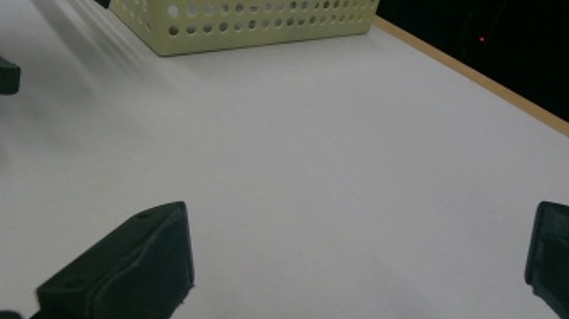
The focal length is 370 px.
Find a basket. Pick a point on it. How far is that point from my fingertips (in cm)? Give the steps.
Where the fingertips would meet: pixel (356, 219), depth ≈ 11.2 cm
Basket: pixel (250, 19), depth ≈ 33.2 cm
Ahead = object depth − fingertip depth = 33.2 − 11.2 = 22.0 cm
Right of the fingertips ≈ -7.9 cm
Down from the fingertips ≈ -16.7 cm
Distance = √(ahead² + right² + down²) = √(22.0² + (-7.9)² + (-16.7)²) = 28.7 cm
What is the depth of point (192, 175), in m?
0.211
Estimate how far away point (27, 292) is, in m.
0.144
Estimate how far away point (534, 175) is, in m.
0.298
